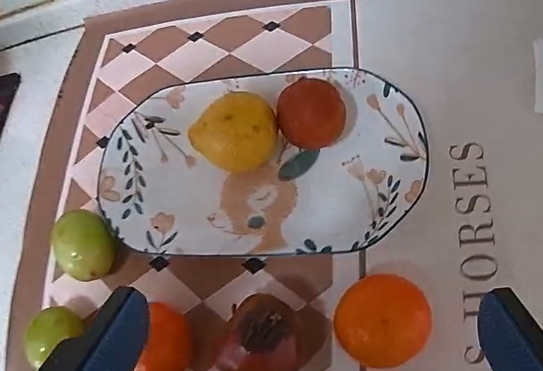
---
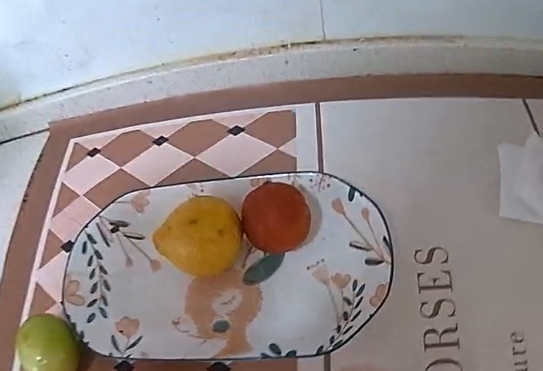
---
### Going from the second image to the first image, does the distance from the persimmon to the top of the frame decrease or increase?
decrease

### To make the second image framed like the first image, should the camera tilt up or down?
down

